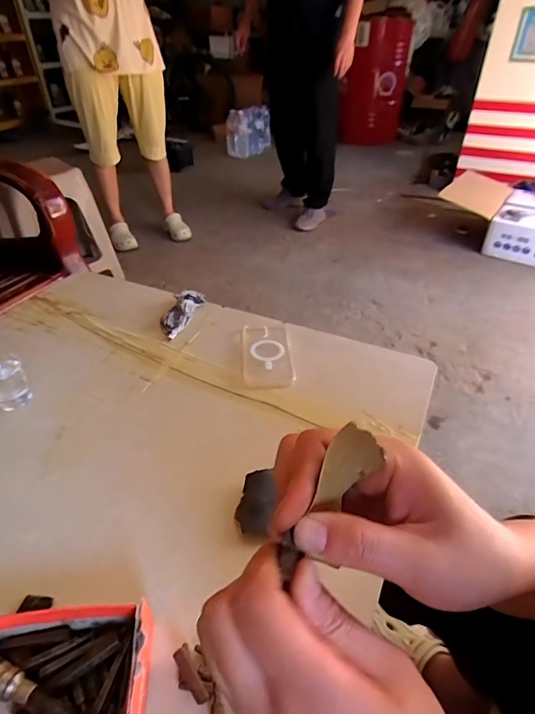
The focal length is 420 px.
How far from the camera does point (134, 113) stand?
185.6 centimetres

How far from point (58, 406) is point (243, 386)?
27.8 cm

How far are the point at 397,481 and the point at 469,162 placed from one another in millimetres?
2753

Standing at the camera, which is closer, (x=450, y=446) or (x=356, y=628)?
(x=356, y=628)

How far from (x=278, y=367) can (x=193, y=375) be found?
5.46 inches

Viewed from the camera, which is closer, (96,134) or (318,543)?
(318,543)

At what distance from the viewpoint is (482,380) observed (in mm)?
1302

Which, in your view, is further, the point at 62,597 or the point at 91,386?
the point at 91,386

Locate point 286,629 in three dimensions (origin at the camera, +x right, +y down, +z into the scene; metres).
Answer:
(0.007, 0.106, 0.164)

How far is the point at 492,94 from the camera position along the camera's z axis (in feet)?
7.561

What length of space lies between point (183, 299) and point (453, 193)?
1639 millimetres

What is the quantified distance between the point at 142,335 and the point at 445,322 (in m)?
1.142

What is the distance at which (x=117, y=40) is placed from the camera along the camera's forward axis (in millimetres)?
1632

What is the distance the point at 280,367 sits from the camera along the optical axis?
68.2cm

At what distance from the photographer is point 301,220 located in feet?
7.147

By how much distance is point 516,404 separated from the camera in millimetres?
1235

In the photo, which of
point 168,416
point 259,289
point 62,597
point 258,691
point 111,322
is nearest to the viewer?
point 258,691

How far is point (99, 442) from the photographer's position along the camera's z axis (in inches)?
22.73

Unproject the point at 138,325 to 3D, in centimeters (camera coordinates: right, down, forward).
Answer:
(-24.1, -5.9, 79.0)

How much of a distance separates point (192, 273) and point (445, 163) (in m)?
1.711

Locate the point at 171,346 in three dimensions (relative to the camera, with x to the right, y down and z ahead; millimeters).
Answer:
(-169, -19, 746)

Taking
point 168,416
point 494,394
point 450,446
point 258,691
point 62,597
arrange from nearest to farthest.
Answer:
point 258,691 < point 62,597 < point 168,416 < point 450,446 < point 494,394

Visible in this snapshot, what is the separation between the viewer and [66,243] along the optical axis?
1.266 m
